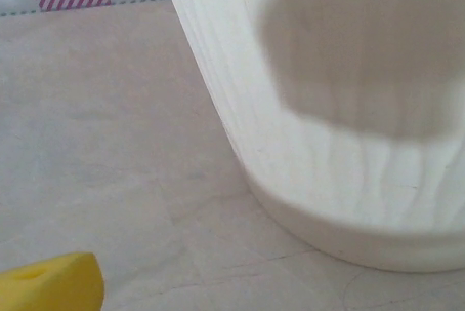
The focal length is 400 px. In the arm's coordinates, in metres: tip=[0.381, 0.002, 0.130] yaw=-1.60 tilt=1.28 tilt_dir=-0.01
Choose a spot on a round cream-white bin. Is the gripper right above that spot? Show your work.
Round cream-white bin: pixel (406, 36)
Going straight down, the gripper lands: below the picture
Error right in the picture ≈ 0.031 m
Error up in the picture ≈ 0.046 m
Picture right, in the arm's axes = (cos(yaw), sin(yaw)) = (cos(-1.60), sin(-1.60)) = (-0.029, -1.000)
Picture up, in the arm's axes = (-sin(yaw), cos(yaw)) = (1.000, -0.029)
Move = error right × picture right + error up × picture up = 0.031 × (-0.029, -1.000) + 0.046 × (1.000, -0.029) = (0.045, -0.032) m
Goal = tip + move = (0.381, 0.002) + (0.045, -0.032) = (0.426, -0.030) m
Length of the move = √(0.045² + (-0.032)²) = 0.055 m
Lined up (within 0.02 m)? 0.055 ≥ 0.02, so no
